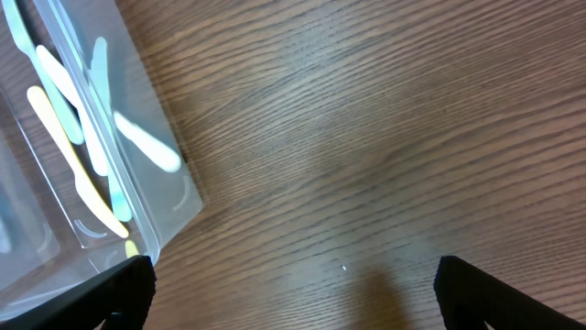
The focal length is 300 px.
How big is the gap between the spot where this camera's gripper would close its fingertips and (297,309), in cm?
23.2

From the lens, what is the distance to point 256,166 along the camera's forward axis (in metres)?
0.28

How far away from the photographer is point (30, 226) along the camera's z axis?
0.34m

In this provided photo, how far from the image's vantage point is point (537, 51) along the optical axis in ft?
0.73

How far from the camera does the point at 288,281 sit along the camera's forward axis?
0.966ft

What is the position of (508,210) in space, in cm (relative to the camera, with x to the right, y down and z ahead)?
(18.2, 3.9, 24.6)

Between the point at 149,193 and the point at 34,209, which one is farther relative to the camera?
the point at 34,209

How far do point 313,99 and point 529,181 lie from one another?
0.619ft

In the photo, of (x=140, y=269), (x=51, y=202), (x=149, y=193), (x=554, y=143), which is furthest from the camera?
(x=51, y=202)

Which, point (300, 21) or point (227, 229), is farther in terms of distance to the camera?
point (227, 229)

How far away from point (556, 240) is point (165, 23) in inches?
15.16

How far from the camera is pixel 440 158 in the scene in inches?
9.76

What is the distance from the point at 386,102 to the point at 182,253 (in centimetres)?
25.0

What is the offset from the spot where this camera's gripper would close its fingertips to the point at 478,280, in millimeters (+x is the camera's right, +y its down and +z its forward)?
(47, -5, -21)

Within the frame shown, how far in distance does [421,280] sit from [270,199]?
0.16m

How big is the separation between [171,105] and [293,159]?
12.7 centimetres

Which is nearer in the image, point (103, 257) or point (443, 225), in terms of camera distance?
point (443, 225)

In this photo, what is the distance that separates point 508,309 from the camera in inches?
2.51

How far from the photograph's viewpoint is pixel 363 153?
0.849ft

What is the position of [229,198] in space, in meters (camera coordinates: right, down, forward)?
(-0.059, 0.034, 0.289)

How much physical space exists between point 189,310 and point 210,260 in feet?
0.22

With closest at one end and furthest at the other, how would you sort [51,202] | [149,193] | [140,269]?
[140,269] → [149,193] → [51,202]

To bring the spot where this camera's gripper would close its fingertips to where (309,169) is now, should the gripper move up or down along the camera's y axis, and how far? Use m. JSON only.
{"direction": "up", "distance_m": 0.030}

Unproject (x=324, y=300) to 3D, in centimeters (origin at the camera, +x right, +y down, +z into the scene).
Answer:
(3.4, 13.4, 29.1)

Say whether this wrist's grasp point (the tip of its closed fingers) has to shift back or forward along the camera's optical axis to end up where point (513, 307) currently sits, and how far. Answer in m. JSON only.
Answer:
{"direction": "back", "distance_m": 0.032}

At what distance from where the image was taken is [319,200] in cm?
27.4

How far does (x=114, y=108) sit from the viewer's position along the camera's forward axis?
0.28 meters
